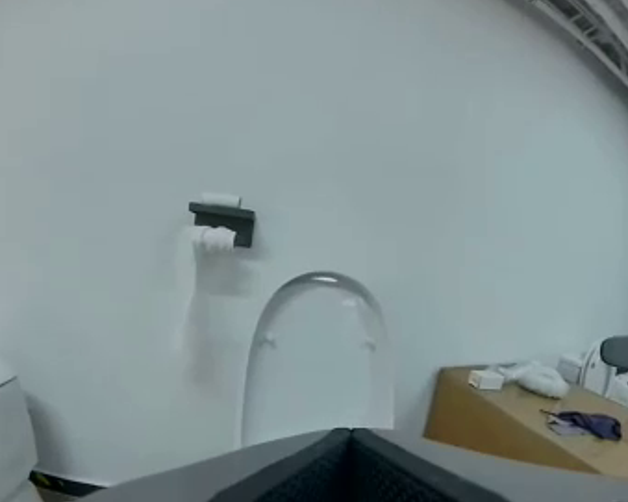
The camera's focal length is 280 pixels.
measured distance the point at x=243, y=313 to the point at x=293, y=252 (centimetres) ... 23.4
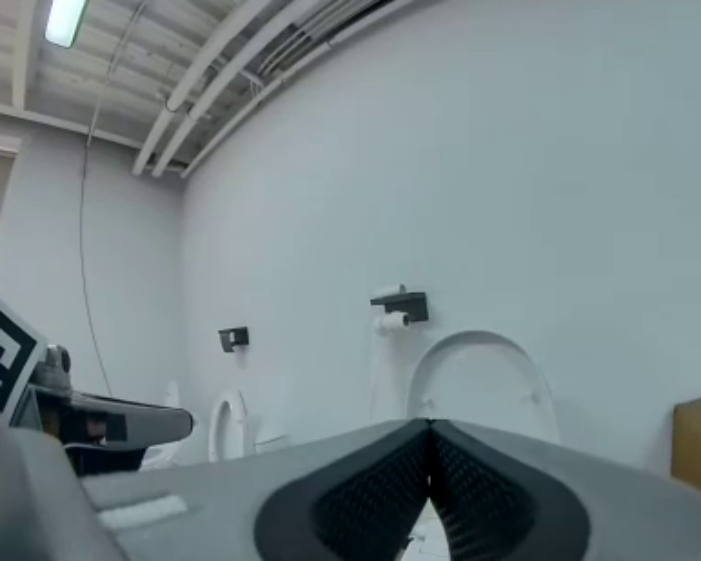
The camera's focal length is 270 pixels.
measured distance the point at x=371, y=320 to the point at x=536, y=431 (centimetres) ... 68.0
